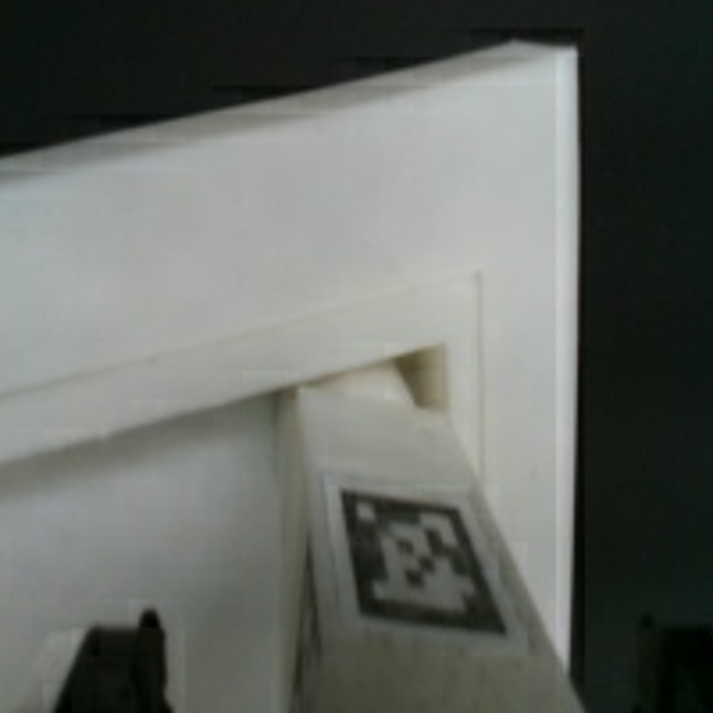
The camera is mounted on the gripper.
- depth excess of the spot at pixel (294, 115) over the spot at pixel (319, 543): 2.2 cm.
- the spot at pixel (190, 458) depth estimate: 13.1 cm.
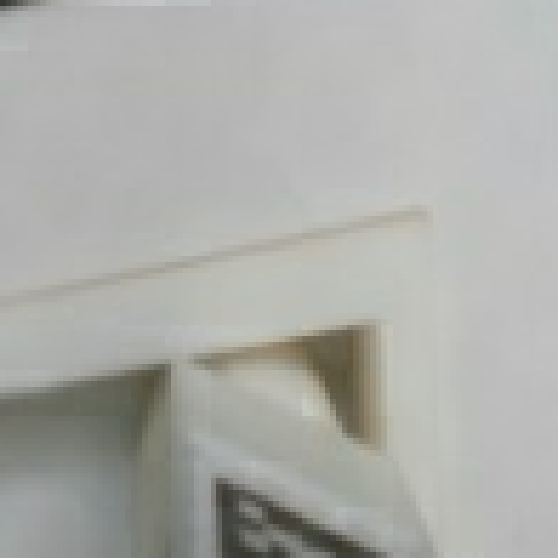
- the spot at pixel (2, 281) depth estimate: 11.1 cm.
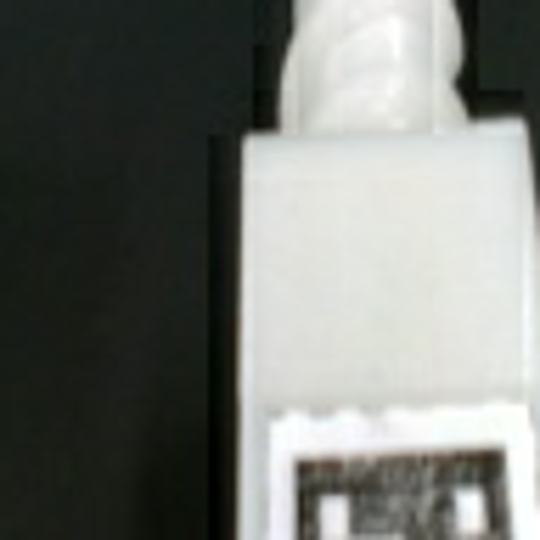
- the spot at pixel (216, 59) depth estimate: 13.9 cm.
